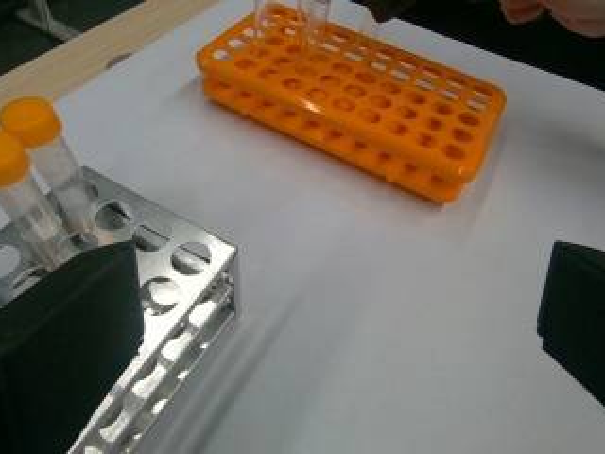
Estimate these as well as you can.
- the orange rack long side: 24.0 cm
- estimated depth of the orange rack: 31.9 cm
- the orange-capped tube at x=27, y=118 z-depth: 16.5 cm
